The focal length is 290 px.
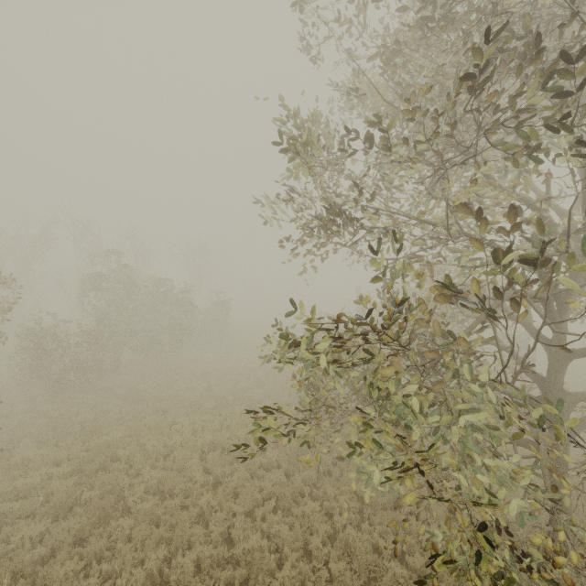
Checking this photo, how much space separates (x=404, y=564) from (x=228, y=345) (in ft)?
66.5

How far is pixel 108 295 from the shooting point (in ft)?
58.7

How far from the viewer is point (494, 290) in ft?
11.8

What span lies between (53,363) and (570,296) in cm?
2112

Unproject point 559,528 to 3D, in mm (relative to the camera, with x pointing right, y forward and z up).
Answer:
(2526, 2773, -2232)

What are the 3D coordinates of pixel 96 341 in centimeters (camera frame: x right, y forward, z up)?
(-1099, 1639, -274)

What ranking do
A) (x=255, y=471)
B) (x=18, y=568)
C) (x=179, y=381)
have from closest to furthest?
(x=18, y=568), (x=255, y=471), (x=179, y=381)

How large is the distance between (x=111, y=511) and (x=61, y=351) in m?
10.9

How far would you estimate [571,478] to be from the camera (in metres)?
10.3

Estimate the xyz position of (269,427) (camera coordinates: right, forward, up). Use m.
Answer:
(-0.32, 4.02, -1.84)

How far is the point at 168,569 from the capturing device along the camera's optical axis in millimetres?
6965

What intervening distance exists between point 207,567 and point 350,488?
155 inches

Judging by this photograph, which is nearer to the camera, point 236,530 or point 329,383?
point 329,383

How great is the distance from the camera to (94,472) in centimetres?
973

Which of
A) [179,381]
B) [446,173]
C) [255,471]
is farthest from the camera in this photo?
[179,381]

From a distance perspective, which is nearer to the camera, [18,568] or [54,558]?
[18,568]

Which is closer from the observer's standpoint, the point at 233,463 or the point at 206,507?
the point at 206,507

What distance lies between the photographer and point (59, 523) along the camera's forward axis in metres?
7.90

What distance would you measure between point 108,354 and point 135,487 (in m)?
10.7

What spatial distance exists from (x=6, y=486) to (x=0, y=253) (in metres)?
24.7

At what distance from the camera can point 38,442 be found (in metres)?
11.6

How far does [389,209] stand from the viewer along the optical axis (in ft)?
18.6
